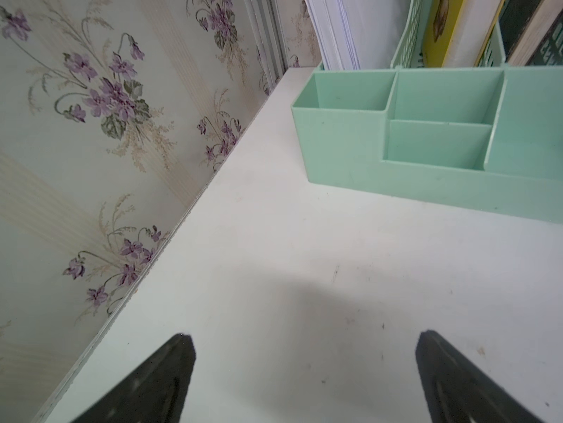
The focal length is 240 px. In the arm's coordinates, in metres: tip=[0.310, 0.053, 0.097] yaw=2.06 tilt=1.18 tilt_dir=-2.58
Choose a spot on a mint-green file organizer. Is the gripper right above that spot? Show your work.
Mint-green file organizer: at (447, 146)
Going straight down, the gripper lands at: (331, 376)
Gap right in the image ≈ 0.119 m
Gap up in the image ≈ 0.151 m
Image right, in the arm's axes = (cos(yaw), sin(yaw)) = (cos(2.06), sin(2.06)) = (-0.470, 0.883)
Image up, in the arm's axes = (-sin(yaw), cos(yaw)) = (-0.883, -0.470)
Move = gap right · image right + gap up · image up = 0.119 · (-0.470, 0.883) + 0.151 · (-0.883, -0.470) = (-0.189, 0.034) m
Target = tip + move = (0.310, 0.053) + (-0.189, 0.034) = (0.121, 0.087) m
Distance to move = √((-0.189)² + 0.034²) = 0.192 m
Lined up (within 0.02 m)? 0.192 ≥ 0.02, so no
